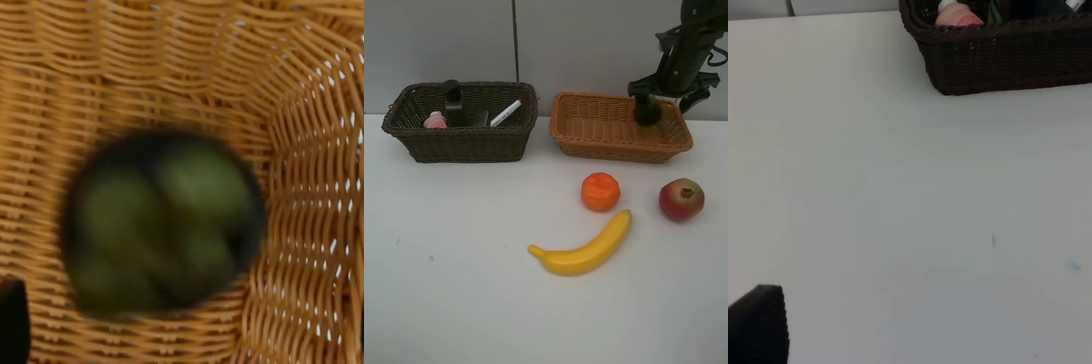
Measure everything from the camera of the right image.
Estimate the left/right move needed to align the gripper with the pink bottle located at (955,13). 1.1in right.
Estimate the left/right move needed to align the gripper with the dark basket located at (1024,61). 3.8in right.
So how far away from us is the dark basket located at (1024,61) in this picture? 18.6in.
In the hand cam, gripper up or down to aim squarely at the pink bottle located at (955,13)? Up.
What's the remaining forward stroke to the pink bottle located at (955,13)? 16.6in.
